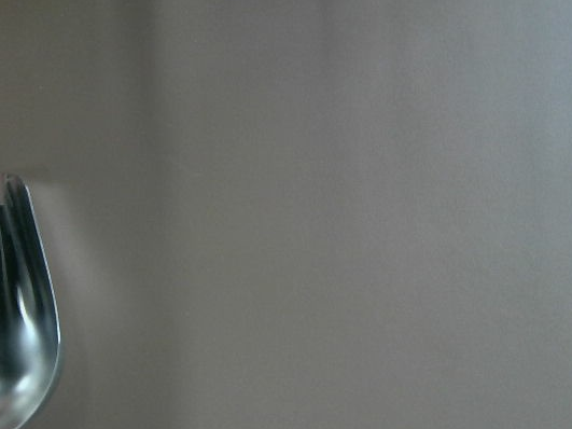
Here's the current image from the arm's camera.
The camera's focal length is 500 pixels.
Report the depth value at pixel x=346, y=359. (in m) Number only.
0.304
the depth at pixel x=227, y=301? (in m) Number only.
0.300
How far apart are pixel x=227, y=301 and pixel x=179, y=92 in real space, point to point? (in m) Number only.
0.130
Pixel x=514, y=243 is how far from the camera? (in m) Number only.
0.311
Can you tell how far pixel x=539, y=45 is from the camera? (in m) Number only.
0.312
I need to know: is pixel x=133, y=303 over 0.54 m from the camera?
no
